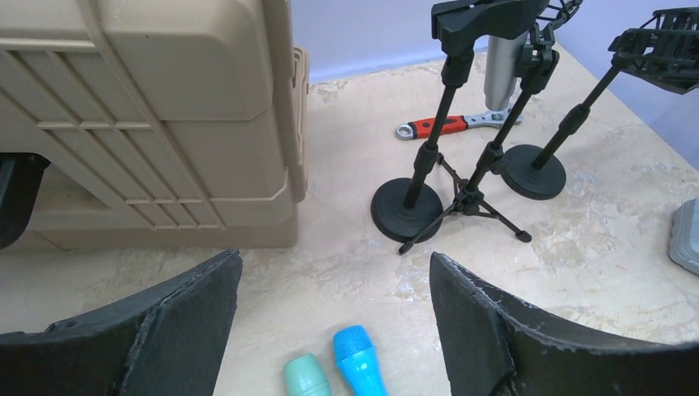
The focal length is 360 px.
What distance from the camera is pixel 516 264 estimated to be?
509 millimetres

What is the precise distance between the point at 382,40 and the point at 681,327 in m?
0.666

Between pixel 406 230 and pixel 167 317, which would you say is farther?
pixel 406 230

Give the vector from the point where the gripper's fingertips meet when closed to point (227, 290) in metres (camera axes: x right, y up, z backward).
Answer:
(-0.038, -0.008, 0.021)

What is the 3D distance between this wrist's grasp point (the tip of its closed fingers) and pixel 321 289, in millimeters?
336

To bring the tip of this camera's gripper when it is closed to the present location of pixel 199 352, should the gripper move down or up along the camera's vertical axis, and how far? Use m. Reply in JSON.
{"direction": "down", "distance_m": 0.021}

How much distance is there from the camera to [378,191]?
0.544m

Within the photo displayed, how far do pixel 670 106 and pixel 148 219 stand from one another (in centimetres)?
87.8

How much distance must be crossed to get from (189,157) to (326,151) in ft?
1.316

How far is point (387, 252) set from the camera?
0.505m

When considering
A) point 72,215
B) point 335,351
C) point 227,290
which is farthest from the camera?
point 335,351

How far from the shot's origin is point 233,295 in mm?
135

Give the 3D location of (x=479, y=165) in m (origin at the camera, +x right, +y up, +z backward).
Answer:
(0.154, 0.044, -0.437)

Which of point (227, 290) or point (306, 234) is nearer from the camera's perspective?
point (227, 290)

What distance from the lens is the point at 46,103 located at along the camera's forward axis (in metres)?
0.154

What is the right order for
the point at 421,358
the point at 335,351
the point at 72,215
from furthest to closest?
the point at 421,358, the point at 335,351, the point at 72,215

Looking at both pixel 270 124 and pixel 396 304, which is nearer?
pixel 270 124

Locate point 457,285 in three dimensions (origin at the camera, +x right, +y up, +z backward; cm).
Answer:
(3.2, -2.7, -11.2)

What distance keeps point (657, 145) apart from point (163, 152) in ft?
2.717

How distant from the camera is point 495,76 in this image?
0.345 metres

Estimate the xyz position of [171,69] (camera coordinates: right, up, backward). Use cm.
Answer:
(-7.5, 5.3, -14.3)

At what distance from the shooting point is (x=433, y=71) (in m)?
0.735

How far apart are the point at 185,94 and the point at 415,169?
0.331m

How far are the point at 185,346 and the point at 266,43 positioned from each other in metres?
0.128

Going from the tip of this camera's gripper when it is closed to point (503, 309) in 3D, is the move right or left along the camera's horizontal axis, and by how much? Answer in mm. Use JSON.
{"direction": "right", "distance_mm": 45}

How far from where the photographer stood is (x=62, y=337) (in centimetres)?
5.9

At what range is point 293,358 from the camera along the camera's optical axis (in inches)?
16.55
